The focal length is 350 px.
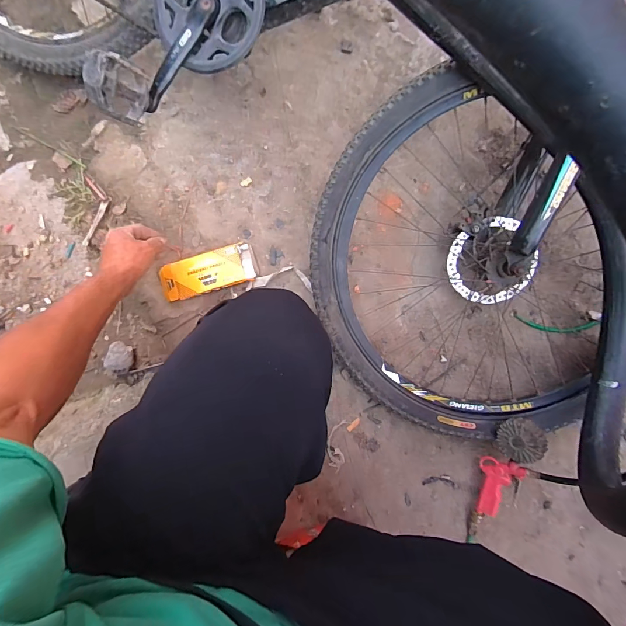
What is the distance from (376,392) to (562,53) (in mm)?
551

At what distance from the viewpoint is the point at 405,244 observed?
0.70m

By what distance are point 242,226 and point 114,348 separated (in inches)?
13.46

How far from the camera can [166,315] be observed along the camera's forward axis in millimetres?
694

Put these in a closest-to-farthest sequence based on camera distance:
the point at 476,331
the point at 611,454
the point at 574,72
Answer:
the point at 574,72, the point at 611,454, the point at 476,331

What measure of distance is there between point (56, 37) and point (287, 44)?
17.48 inches

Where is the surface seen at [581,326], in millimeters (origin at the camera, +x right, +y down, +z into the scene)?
(526, 26, 684)

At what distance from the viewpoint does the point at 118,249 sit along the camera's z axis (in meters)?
0.50

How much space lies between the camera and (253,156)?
0.71 meters

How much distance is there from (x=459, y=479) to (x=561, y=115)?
70.2cm

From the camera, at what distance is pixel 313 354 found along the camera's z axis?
1.029 ft

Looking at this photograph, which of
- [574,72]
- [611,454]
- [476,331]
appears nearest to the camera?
[574,72]

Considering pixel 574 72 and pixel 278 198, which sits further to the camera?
pixel 278 198

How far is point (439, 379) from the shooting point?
0.68m

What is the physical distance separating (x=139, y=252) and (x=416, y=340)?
20.32 inches

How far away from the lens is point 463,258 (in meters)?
0.64

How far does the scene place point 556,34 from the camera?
0.15m

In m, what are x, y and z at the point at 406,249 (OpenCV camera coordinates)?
(0.189, -0.128, 0.704)

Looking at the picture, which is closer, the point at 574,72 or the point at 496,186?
the point at 574,72

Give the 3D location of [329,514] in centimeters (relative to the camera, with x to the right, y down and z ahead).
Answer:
(3.2, 40.1, 69.4)

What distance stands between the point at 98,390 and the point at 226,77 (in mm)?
682

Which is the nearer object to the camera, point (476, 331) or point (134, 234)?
point (134, 234)

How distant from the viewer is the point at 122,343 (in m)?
0.68
